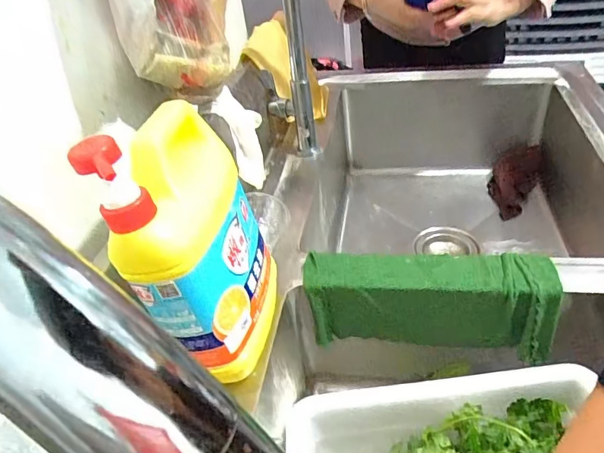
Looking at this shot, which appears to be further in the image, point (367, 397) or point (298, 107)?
point (298, 107)

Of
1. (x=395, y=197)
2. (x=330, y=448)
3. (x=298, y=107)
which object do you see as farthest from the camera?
(x=395, y=197)

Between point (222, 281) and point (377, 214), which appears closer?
point (222, 281)

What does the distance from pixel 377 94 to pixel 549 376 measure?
673 millimetres

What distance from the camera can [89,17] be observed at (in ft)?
1.507

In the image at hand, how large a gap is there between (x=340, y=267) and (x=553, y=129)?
0.625 m

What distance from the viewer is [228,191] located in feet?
1.332

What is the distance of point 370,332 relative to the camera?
1.824ft

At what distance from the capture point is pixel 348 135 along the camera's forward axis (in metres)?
1.024

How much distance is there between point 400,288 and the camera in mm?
499

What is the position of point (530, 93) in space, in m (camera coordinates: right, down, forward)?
(0.442, -0.258, 0.870)

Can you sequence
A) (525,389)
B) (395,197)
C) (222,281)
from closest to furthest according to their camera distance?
(222,281) → (525,389) → (395,197)

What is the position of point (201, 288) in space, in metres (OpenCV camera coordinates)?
(-0.075, 0.047, 0.356)

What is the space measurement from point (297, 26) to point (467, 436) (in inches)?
22.62

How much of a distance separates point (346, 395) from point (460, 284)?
0.551 ft

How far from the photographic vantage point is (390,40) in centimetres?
101.6

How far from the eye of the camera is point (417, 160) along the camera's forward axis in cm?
101.9

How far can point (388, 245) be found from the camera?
861 mm

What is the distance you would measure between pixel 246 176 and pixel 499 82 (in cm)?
56.8

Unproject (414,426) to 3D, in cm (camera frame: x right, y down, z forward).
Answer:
(12.4, 21.8, 50.1)

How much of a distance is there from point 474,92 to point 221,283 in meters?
0.720

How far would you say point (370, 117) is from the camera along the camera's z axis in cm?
99.6

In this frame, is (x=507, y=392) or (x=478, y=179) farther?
(x=478, y=179)
